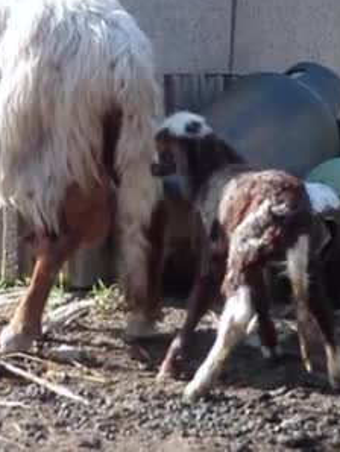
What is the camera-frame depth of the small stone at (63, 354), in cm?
626.6
